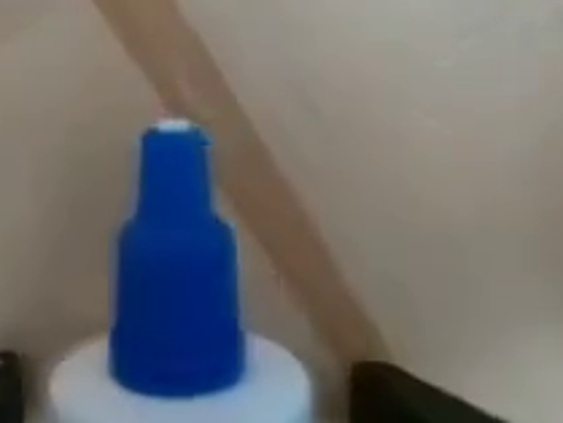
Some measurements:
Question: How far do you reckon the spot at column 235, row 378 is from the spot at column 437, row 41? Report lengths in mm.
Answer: approximately 44 mm

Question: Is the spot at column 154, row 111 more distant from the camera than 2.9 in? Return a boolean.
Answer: true

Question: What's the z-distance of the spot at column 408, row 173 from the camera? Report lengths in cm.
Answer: approximately 10.7 cm

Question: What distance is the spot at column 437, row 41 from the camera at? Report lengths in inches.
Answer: approximately 4.0 in

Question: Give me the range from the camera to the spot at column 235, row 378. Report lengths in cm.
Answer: approximately 8.8 cm

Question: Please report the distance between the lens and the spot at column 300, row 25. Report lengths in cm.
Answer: approximately 9.8 cm

